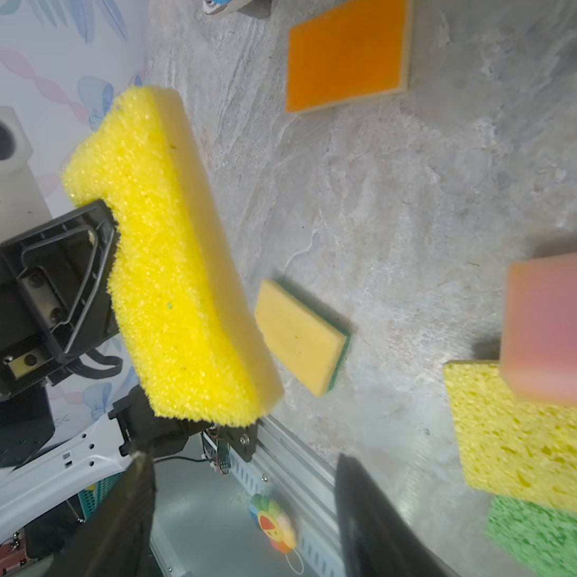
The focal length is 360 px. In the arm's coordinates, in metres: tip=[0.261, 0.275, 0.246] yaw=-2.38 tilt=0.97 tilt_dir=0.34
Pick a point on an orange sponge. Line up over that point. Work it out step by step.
Orange sponge: at (348, 43)
Going straight down, the gripper lands at: (518, 326)
Error right in the picture ≈ -0.122 m
Error up in the picture ≈ 0.199 m
Picture right, in the arm's axes = (cos(yaw), sin(yaw)) = (cos(-2.38), sin(-2.38)) = (-0.724, -0.690)
Picture up, in the arm's axes = (-sin(yaw), cos(yaw)) = (0.690, -0.724)
Move = error right × picture right + error up × picture up = -0.122 × (-0.724, -0.690) + 0.199 × (0.690, -0.724) = (0.226, -0.060) m
New position = tip + move = (0.261, 0.275) + (0.226, -0.060) = (0.487, 0.215) m
Distance to move = √(0.226² + (-0.060)²) = 0.234 m
Lined up before moving (within 0.02 m)? 0.234 ≥ 0.02, so no
